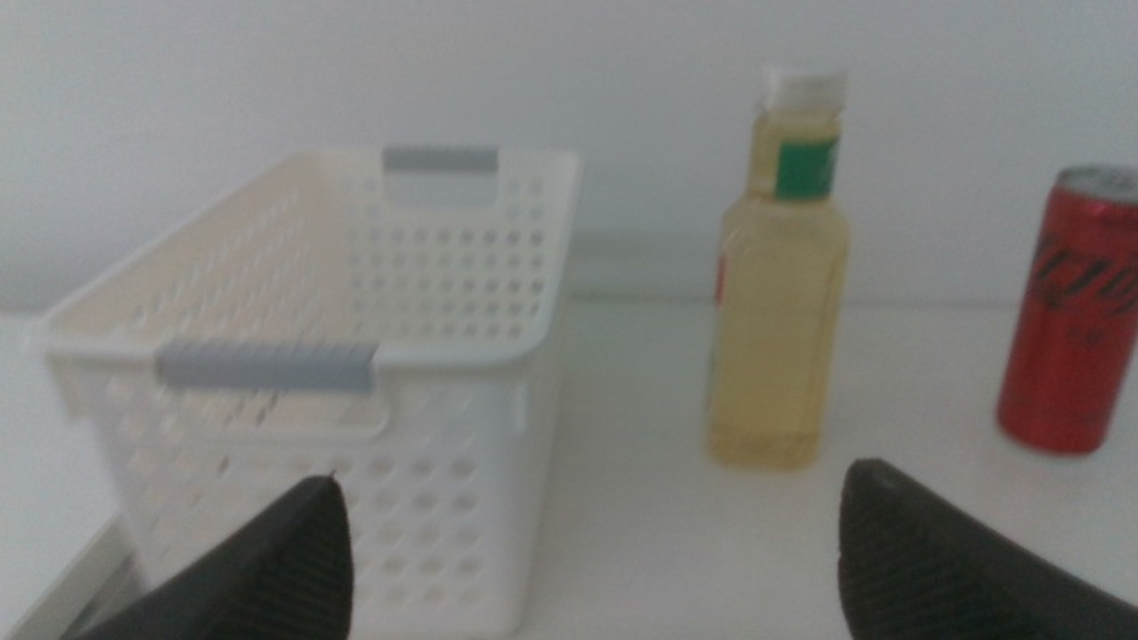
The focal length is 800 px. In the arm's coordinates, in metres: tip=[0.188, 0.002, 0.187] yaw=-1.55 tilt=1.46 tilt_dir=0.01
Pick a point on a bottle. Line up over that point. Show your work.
Bottle: at (785, 240)
Spot straight below the gripper: below the picture
Offset right in the picture ≈ 0.103 m
Offset up in the picture ≈ 0.264 m
Picture right, in the arm's axes = (cos(yaw), sin(yaw)) = (cos(-1.55), sin(-1.55)) = (0.021, -1.000)
Picture up, in the arm's axes = (-sin(yaw), cos(yaw)) = (1.000, 0.021)
Move = offset right × picture right + offset up × picture up = 0.103 × (0.021, -1.000) + 0.264 × (1.000, 0.021) = (0.266, -0.097) m
New position = tip + move = (0.188, 0.002) + (0.266, -0.097) = (0.454, -0.095) m
Length of the move = √(0.266² + (-0.097)²) = 0.283 m
Lined up before moving (within 0.02 m)? 0.283 ≥ 0.02, so no
